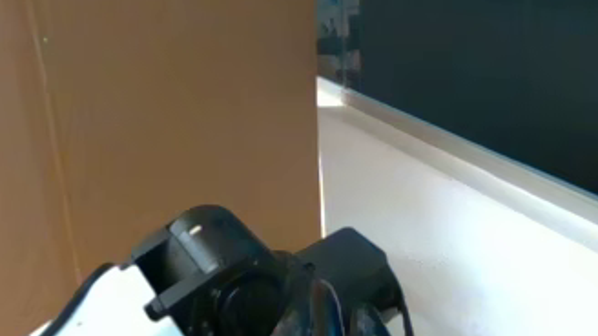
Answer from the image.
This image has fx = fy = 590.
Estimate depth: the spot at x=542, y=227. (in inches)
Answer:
Close to 25.0 inches.
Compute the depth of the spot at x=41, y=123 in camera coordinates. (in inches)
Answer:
The camera is 31.9 inches from the spot at x=41, y=123.
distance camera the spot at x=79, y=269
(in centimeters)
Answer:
That's 90.1 centimeters.
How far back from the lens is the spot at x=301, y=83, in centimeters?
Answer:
It's 98.9 centimeters away.
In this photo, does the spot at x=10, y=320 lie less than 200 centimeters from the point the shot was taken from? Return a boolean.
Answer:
true
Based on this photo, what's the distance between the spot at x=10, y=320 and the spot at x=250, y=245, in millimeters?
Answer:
Around 693 millimeters.
